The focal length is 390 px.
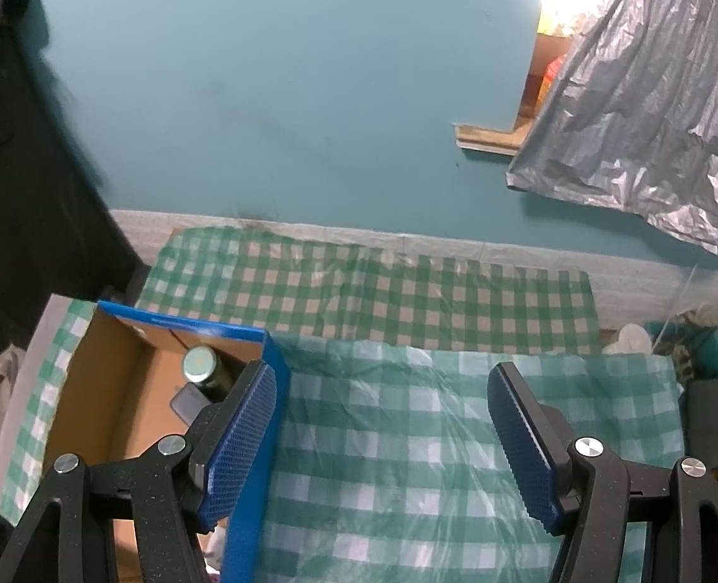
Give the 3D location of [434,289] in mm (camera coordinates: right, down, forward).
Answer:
(174, -3, 889)

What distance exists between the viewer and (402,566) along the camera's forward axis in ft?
1.069

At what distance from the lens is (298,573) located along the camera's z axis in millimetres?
324

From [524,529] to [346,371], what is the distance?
0.910ft

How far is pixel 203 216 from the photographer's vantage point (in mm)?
992

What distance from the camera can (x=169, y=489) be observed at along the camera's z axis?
6.5 centimetres

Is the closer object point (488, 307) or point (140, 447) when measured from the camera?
point (140, 447)

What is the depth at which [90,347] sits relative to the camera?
1.214 ft

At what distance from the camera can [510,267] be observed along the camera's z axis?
0.898 m

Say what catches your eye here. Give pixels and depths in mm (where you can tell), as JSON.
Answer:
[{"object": "cloth", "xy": [431, 462], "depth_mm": 388}, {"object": "curtain", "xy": [714, 84]}]

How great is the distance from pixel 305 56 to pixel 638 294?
1.075m

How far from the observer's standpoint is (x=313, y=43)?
1.780 feet

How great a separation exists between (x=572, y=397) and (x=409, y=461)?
21.1 centimetres

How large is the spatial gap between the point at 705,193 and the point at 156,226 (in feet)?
4.581

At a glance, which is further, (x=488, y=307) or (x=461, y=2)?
(x=488, y=307)

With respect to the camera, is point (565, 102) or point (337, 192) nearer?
point (565, 102)

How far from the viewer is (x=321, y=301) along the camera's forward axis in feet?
2.925

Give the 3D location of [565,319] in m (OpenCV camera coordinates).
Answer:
(0.482, 0.071, 0.820)
